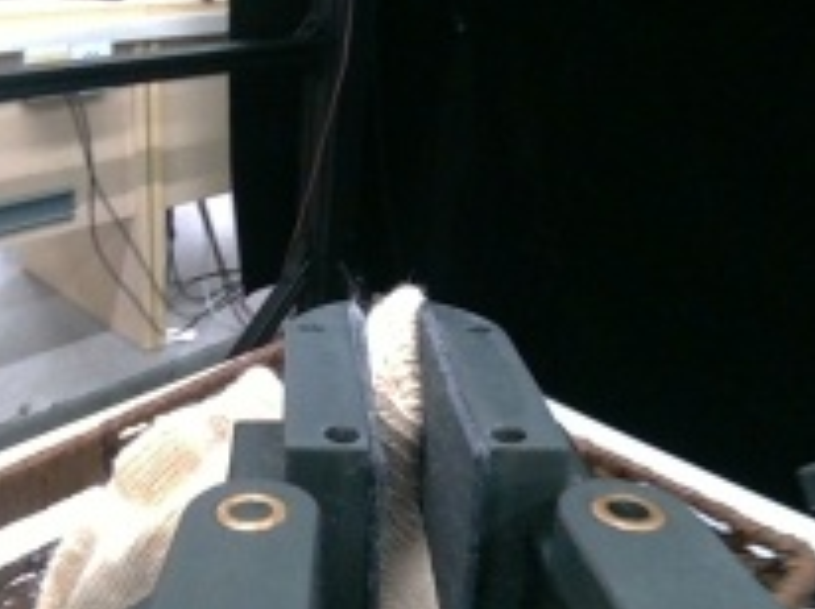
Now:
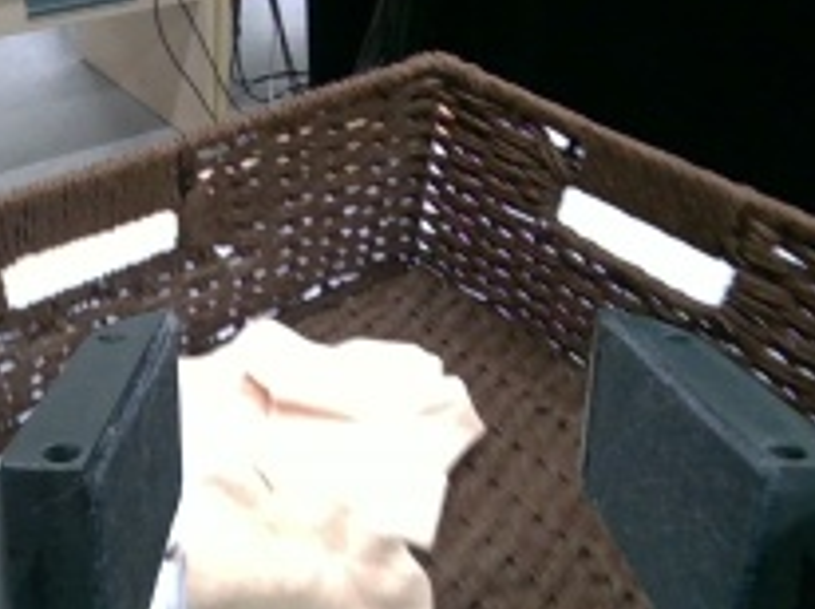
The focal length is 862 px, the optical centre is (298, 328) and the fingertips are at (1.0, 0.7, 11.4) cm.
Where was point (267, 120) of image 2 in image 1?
[179, 397]
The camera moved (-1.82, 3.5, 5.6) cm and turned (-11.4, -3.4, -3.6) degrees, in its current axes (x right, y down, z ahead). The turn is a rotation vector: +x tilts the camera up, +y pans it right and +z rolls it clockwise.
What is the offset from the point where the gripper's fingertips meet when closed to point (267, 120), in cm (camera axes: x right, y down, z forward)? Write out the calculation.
In image 1: (179, 397)
Lens distortion: small
With the camera's turn undone = (179, 397) rotated by (11.4, 3.4, 3.6) degrees = (232, 219)
Disparity in y = 219 - 120 = 99 px
Pixels from centre = 219 - 328 = -109 px
Depth = (focal length × move down - pixels from centre × move ahead) / disparity = (862 × 3.5 - (-109) × 5.6) / 99 = (3017 - (-610.4)) / 99 = 3627.4 / 99 = 36.6 cm
Right of the camera = (x - centre x) × depth / focal length = (267 - 298) × 36.6 / 862 = -1.3 cm
Down from the camera = (y - centre y) × depth / focal length = (120 - 328) × 36.6 / 862 = -8.8 cm
From the fingertips = (right, down, depth) - fingertips = (-1.3, -8.8, 36.6) - (1.0, 0.7, 11.4) = (-2.3, -9.5, 25.2) cm
Between the fingers? no
